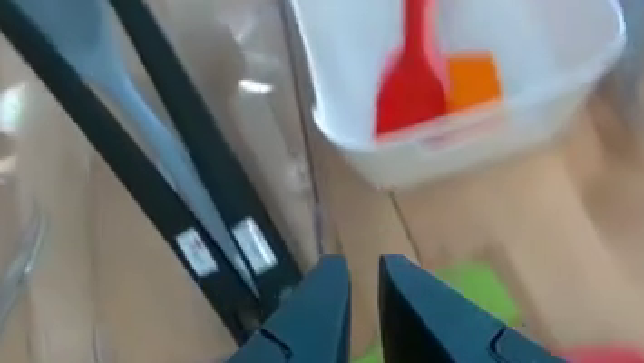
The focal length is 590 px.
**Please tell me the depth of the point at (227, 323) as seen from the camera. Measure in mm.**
306 millimetres

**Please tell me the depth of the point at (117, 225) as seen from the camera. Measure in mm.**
358 millimetres

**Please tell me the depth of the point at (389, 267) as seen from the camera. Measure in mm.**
99 millimetres

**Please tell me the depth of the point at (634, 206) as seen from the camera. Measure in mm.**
297 millimetres

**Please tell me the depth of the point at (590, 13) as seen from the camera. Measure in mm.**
284 millimetres

